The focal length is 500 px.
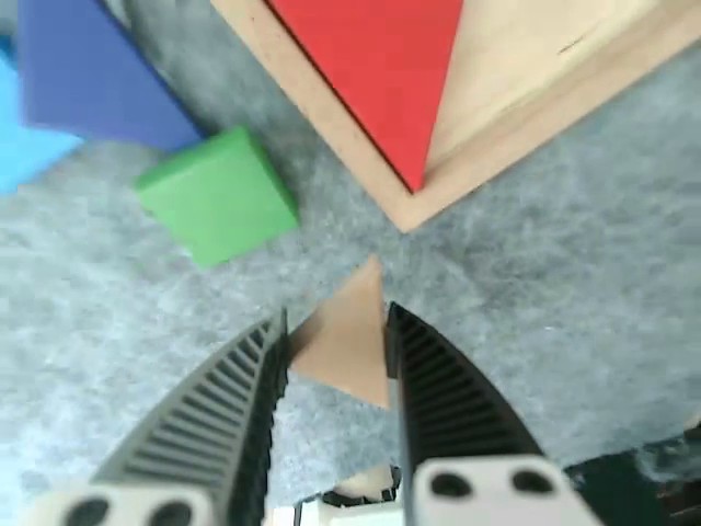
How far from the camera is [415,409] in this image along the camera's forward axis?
9.3cm

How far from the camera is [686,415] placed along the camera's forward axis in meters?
0.227

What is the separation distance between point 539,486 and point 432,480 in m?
0.016

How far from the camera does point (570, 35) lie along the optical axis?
123mm

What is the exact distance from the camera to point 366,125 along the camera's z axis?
13.1cm

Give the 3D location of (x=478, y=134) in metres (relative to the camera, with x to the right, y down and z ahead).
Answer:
(0.039, -0.034, 0.139)

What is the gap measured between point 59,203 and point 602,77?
0.159 meters

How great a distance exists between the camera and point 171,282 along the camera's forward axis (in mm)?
179

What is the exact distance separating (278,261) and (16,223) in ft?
0.281

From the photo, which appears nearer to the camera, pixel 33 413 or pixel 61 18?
pixel 61 18

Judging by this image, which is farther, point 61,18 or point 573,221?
point 573,221

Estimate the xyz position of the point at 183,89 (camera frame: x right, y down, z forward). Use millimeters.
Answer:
(-43, -46, 138)

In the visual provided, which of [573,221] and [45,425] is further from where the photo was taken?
[45,425]

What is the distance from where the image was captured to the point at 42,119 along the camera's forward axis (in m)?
0.129

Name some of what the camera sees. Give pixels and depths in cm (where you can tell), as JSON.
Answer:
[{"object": "green square", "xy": [219, 195], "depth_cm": 13.8}, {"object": "tan triangle", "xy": [345, 340]}]

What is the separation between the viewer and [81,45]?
0.119 meters

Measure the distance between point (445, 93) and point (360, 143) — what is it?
2.6 cm

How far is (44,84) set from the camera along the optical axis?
12.4 cm
